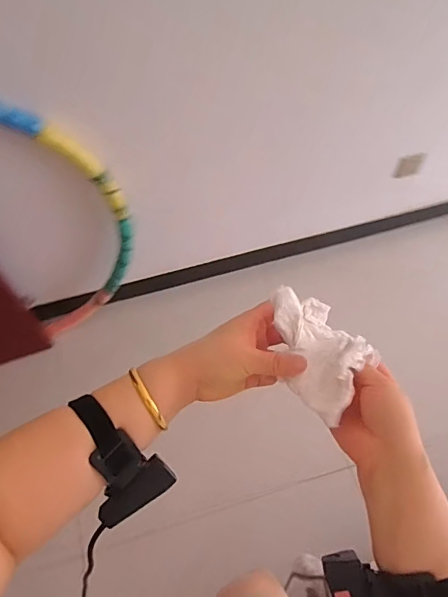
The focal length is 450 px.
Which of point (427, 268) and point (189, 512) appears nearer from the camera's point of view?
point (189, 512)

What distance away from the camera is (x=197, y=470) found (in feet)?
5.349

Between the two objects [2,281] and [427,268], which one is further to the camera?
[427,268]

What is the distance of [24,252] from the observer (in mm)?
1374

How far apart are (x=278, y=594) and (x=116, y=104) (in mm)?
1337

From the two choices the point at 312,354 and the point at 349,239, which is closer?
the point at 312,354

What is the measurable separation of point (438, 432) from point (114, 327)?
134.6 cm

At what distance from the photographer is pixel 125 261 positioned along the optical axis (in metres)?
1.377

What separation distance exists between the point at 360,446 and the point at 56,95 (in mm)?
1291

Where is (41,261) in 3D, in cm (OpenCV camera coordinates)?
(-58.1, -11.6, 142.4)

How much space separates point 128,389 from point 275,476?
4.141 ft

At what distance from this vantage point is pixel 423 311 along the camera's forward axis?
5.931ft

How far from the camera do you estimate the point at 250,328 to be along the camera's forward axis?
1.394 ft

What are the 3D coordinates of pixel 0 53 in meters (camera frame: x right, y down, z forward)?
(-0.564, -0.619, 1.140)

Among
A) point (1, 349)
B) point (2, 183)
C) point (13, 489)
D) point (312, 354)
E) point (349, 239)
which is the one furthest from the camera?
point (349, 239)

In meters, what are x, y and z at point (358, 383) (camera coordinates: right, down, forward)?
(0.121, 0.076, 0.400)

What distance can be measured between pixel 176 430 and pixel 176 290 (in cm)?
52.2

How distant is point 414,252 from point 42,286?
143.9cm

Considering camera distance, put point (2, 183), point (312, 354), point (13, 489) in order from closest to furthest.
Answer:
point (13, 489) → point (312, 354) → point (2, 183)

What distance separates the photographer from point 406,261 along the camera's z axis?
1.846 m

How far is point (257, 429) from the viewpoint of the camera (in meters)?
1.574

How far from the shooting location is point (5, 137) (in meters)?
1.071

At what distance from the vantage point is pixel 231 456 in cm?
159.9
